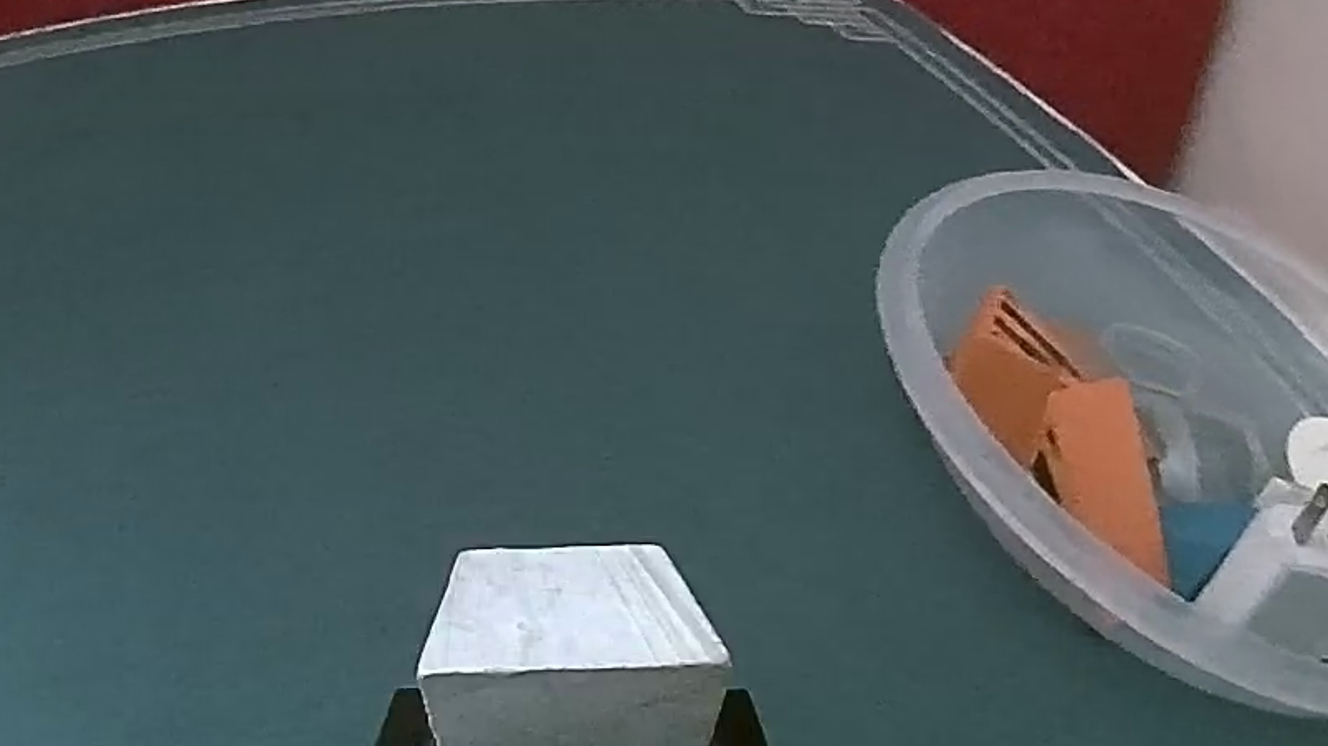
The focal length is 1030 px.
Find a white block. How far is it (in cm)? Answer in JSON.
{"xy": [571, 667], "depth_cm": 10.0}
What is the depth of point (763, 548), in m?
0.244
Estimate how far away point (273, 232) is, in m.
0.316
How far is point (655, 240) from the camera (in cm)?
33.1
